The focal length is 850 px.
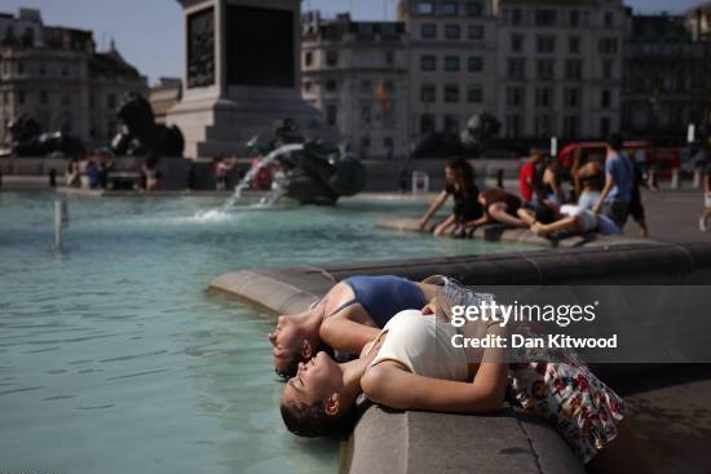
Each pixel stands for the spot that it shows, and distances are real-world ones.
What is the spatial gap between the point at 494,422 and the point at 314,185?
54.9 feet

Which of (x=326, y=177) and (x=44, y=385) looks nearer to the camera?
(x=44, y=385)

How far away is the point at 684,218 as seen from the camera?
1919 cm

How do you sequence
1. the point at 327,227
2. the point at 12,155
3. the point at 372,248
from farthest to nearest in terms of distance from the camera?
the point at 12,155 → the point at 327,227 → the point at 372,248

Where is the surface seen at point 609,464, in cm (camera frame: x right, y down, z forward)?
(93, 84, 310)

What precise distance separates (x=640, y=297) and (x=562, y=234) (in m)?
3.22

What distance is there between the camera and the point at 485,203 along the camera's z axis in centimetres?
1168

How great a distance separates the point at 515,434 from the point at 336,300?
1.33 metres

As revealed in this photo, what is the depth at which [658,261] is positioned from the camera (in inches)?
268

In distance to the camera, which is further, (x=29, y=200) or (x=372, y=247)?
(x=29, y=200)

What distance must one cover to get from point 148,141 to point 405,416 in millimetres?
27527

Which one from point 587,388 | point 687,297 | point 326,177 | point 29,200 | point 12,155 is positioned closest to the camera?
point 587,388

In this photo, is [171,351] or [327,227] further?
[327,227]

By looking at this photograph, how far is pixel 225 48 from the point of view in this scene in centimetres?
2940

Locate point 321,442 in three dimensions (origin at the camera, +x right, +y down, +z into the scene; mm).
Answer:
(-153, 918, 3778)

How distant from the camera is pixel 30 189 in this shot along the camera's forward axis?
28.2 m

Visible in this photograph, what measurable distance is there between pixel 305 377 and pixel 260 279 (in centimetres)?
322

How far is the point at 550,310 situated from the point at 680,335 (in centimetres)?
147

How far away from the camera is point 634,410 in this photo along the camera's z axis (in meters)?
4.51

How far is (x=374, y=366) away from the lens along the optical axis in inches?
132

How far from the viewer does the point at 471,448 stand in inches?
113

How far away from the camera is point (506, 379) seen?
125 inches

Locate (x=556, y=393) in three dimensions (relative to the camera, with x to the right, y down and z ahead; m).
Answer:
(0.77, 0.60, 3.25)
